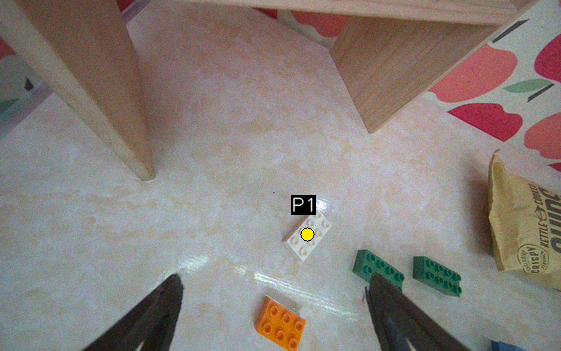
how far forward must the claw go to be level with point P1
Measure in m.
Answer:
0.134m
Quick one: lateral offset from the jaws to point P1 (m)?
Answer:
Right 0.040m
